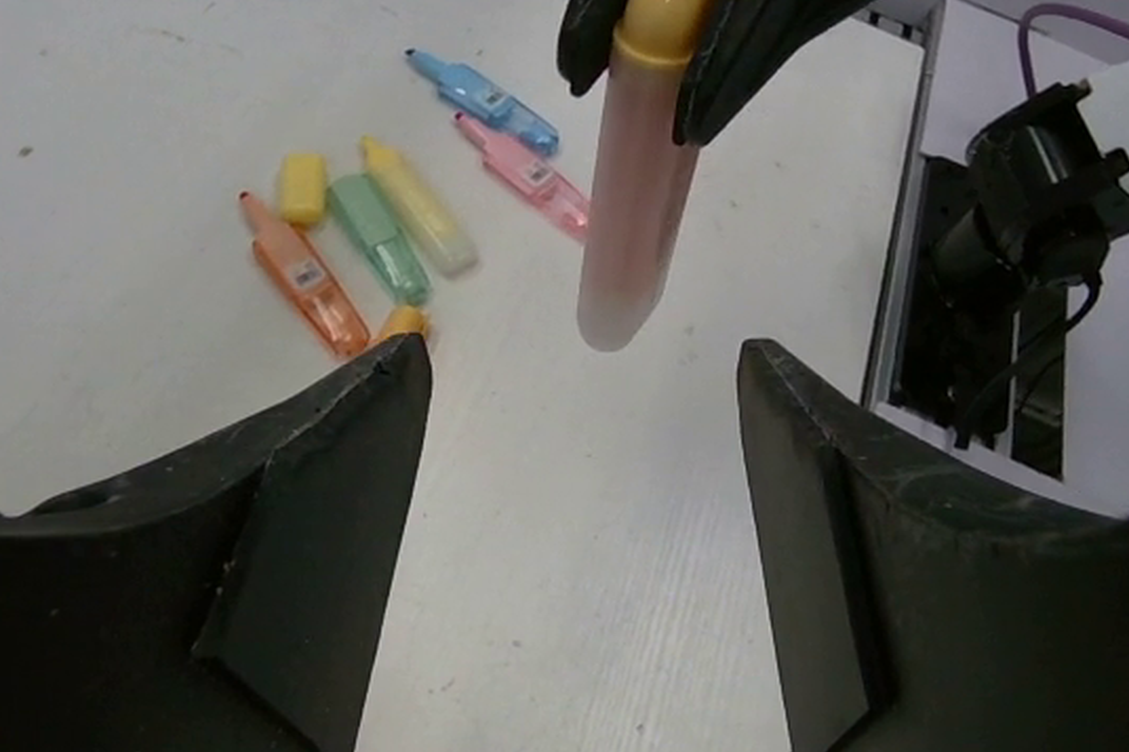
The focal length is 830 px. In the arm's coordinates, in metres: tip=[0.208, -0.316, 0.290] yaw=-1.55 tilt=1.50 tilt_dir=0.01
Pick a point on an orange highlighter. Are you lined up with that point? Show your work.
Orange highlighter: pixel (641, 180)
Going straight down, the gripper lands at: (472, 640)
Offset right in the image ≈ 0.004 m
Offset up in the image ≈ 0.019 m
Image right, in the arm's axes = (cos(yaw), sin(yaw)) = (cos(-1.55), sin(-1.55)) = (0.021, -1.000)
Image up, in the arm's axes = (-sin(yaw), cos(yaw)) = (1.000, 0.021)
Move = offset right × image right + offset up × image up = 0.004 × (0.021, -1.000) + 0.019 × (1.000, 0.021) = (0.019, -0.004) m
Goal = tip + move = (0.208, -0.316) + (0.019, -0.004) = (0.227, -0.320) m
Distance to move = √(0.019² + (-0.004)²) = 0.019 m
Lined up (within 0.02 m)? 0.019 < 0.02, so yes
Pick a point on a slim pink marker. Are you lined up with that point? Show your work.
Slim pink marker: pixel (510, 161)
Going straight down, the gripper lands at: (472, 640)
Offset right in the image ≈ -0.007 m (measured parallel to the ground, though from here the point appears right of the landing spot)
Offset up in the image ≈ 0.263 m
Image right, in the arm's axes = (cos(yaw), sin(yaw)) = (cos(-1.55), sin(-1.55)) = (0.021, -1.000)
Image up, in the arm's axes = (-sin(yaw), cos(yaw)) = (1.000, 0.021)
Move = offset right × image right + offset up × image up = -0.007 × (0.021, -1.000) + 0.263 × (1.000, 0.021) = (0.263, 0.013) m
Goal = tip + move = (0.208, -0.316) + (0.263, 0.013) = (0.471, -0.303) m
Distance to move = √(0.263² + 0.013²) = 0.263 m
Lined up (within 0.02 m)? 0.263 ≥ 0.02, so no
